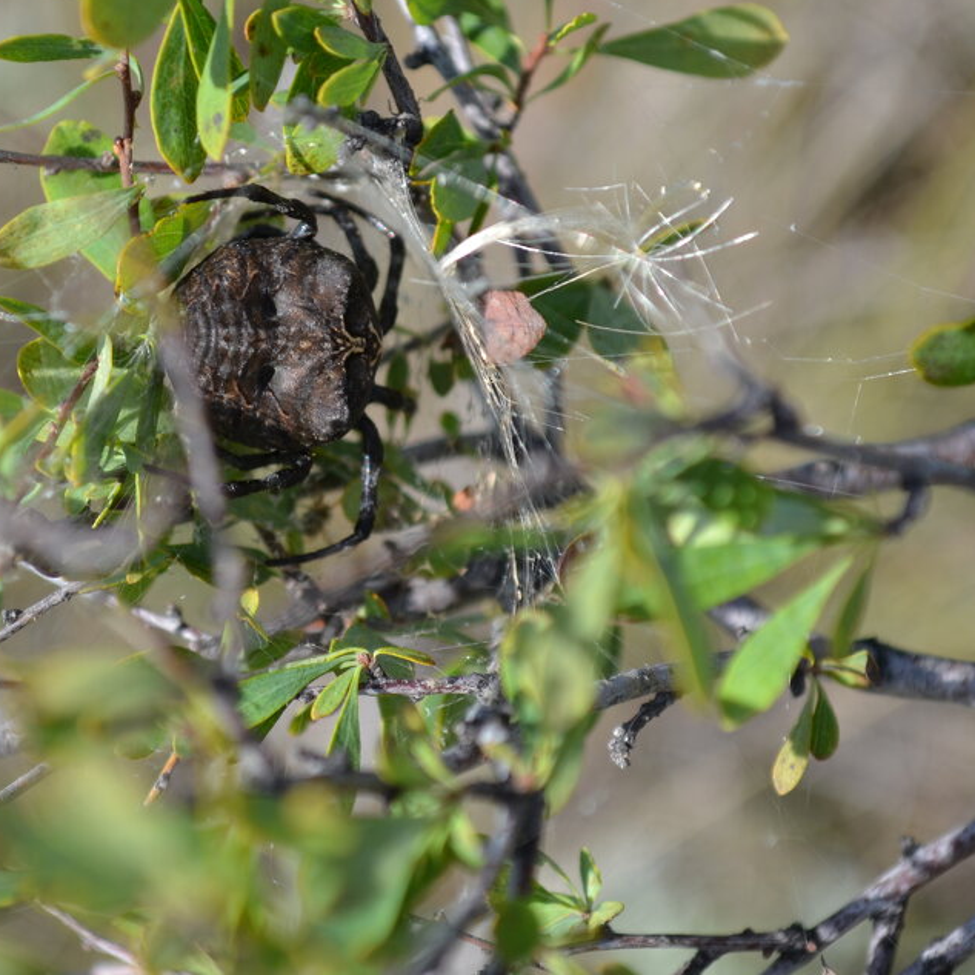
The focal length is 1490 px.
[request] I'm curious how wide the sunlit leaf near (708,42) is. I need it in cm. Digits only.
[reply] 0.7
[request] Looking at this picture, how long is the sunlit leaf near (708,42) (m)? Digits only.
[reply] 0.020
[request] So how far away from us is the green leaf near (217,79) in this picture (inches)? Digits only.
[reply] 4.9
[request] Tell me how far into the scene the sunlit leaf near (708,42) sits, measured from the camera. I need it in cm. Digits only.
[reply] 15.6
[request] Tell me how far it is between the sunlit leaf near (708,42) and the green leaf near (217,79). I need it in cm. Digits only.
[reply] 5.8
